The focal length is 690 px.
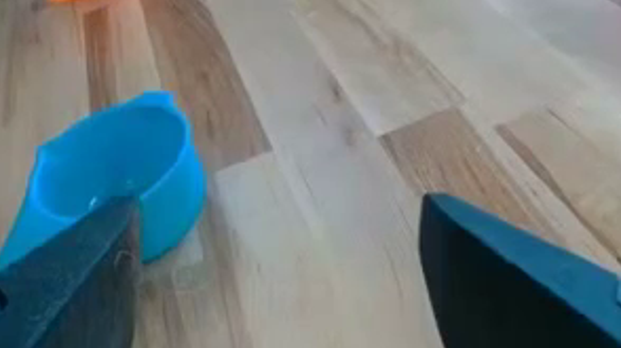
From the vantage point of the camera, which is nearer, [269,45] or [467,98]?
[467,98]

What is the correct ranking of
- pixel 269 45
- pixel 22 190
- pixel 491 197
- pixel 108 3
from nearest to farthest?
pixel 491 197 < pixel 22 190 < pixel 269 45 < pixel 108 3

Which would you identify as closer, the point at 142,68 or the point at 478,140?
the point at 478,140

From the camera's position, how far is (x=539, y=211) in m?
0.264

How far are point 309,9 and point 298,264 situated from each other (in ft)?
0.633

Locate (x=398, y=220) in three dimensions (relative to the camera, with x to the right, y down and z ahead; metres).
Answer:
(0.033, 0.017, 0.275)

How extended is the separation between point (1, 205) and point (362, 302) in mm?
200

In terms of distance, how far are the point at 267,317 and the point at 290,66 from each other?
0.158 m

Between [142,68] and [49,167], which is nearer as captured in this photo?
[49,167]

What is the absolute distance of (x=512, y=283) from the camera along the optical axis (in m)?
0.084

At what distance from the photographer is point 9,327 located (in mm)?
62

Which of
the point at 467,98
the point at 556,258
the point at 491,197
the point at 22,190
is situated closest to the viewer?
the point at 556,258

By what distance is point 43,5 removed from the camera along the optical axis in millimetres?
519

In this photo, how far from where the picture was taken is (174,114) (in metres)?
0.291

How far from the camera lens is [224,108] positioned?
356 millimetres

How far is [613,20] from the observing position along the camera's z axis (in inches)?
13.12

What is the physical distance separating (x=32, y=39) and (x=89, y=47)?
2.64 inches

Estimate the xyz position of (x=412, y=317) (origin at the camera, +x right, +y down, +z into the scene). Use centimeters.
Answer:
(3.3, 4.8, 24.3)

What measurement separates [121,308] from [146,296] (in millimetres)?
193

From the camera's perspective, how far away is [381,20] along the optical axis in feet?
1.248

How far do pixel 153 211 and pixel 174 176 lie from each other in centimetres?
1.6

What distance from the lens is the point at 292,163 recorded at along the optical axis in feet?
1.027

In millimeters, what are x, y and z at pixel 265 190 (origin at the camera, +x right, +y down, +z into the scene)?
(-21, 7, 305)
